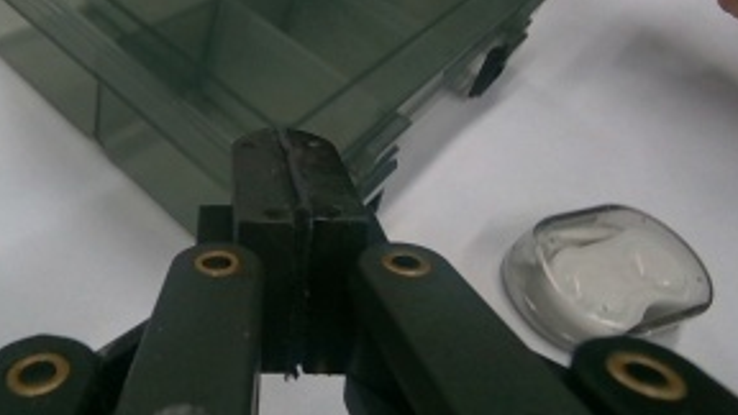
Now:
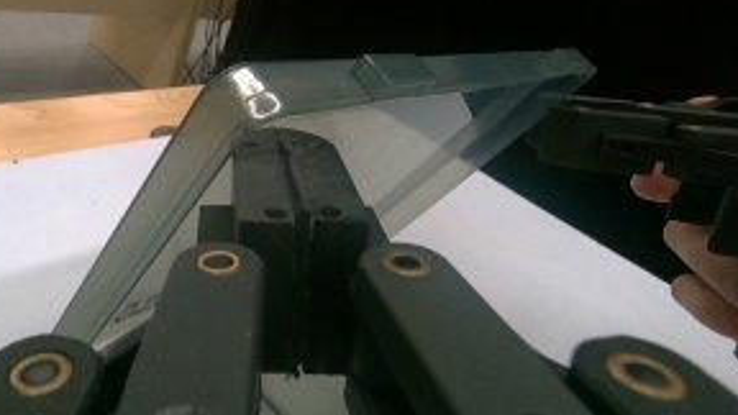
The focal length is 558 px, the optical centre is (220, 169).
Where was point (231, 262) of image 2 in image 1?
on the gripper
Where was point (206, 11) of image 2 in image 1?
out of view
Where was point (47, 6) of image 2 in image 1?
out of view
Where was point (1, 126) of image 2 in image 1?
out of view
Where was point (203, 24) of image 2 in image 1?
out of view
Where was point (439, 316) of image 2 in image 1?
on the gripper
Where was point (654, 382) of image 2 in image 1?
on the gripper
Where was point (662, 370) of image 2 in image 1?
on the gripper
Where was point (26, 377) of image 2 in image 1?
on the gripper
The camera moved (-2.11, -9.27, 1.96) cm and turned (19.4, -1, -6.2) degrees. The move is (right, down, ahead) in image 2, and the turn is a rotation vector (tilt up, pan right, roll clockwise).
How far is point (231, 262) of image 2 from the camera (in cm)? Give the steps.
Same point in image 1: it moves with the camera, so can't triangulate
Depth ≈ 7.2 cm
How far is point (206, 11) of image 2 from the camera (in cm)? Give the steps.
Same point in image 1: out of view, so can't triangulate
Depth ≈ 184.4 cm
